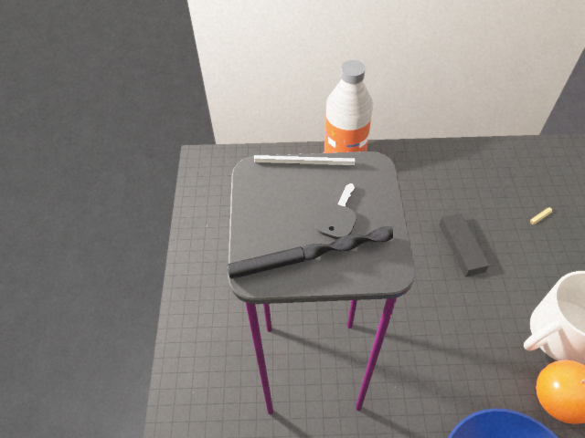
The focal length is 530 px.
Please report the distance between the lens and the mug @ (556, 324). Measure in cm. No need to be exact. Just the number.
59
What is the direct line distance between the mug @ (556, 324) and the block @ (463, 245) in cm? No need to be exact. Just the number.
16
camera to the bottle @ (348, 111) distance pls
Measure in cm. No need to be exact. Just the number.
68
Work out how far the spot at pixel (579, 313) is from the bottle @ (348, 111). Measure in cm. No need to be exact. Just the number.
39
